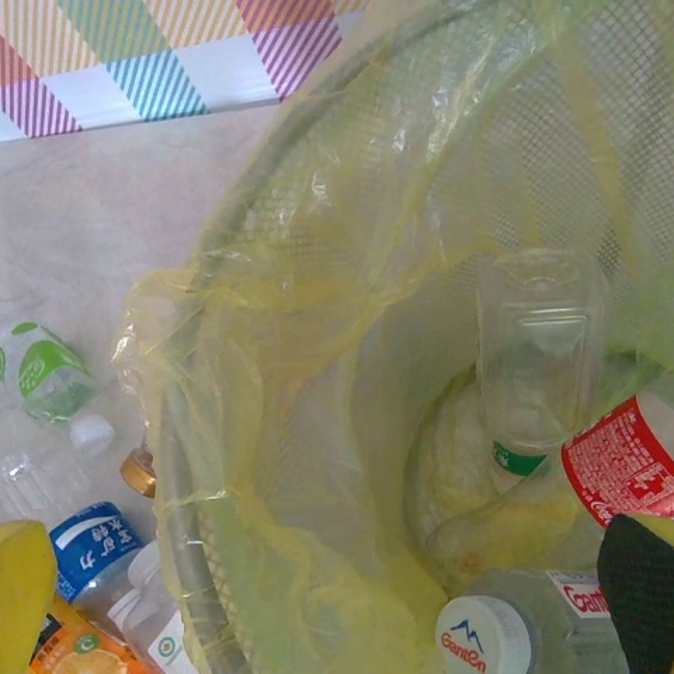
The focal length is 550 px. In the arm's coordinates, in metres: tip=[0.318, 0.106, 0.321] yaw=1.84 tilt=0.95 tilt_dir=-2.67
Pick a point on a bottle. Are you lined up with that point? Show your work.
Bottle: at (38, 368)
Where the gripper would land, going straight down: (449, 595)
Error right in the image ≈ -0.323 m
Error up in the image ≈ 0.180 m
Image right, in the arm's axes = (cos(yaw), sin(yaw)) = (cos(1.84), sin(1.84)) = (-0.266, 0.964)
Image up, in the arm's axes = (-sin(yaw), cos(yaw)) = (-0.964, -0.266)
Move = error right × image right + error up × image up = -0.323 × (-0.266, 0.964) + 0.180 × (-0.964, -0.266) = (-0.088, -0.359) m
Target = tip + move = (0.318, 0.106) + (-0.088, -0.359) = (0.230, -0.253) m
Distance to move = √((-0.088)² + (-0.359)²) = 0.370 m
Lined up (within 0.02 m)? 0.370 ≥ 0.02, so no
